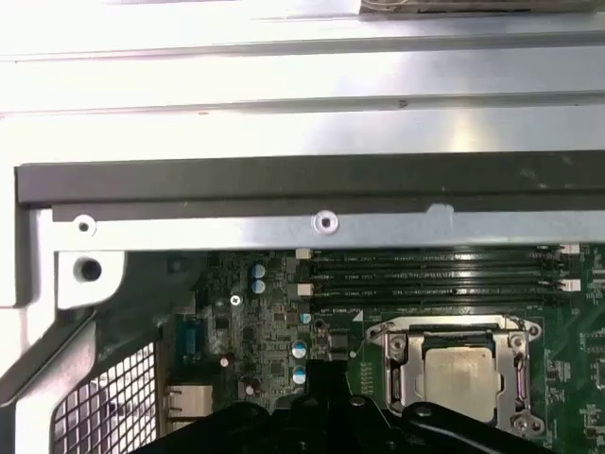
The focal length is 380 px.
### What depth would a depth sensor at the camera report for the point at (482, 328) in mm?
Roughly 217 millimeters

### What's the z-distance of the point at (293, 261) from the camera in mm?
Roughly 222 millimeters

### Pick the nearer of the point at (353, 433) and the point at (398, 265).
The point at (353, 433)

